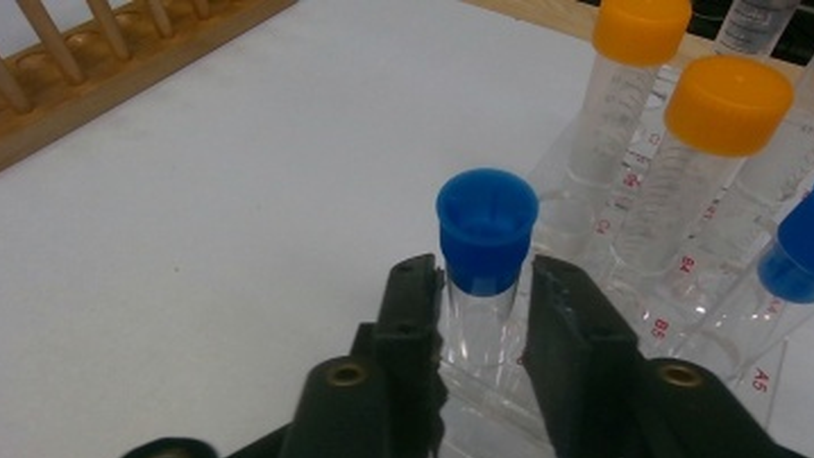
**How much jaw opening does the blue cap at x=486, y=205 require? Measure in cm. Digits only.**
1.2

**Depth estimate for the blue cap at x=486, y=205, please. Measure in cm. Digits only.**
7.1

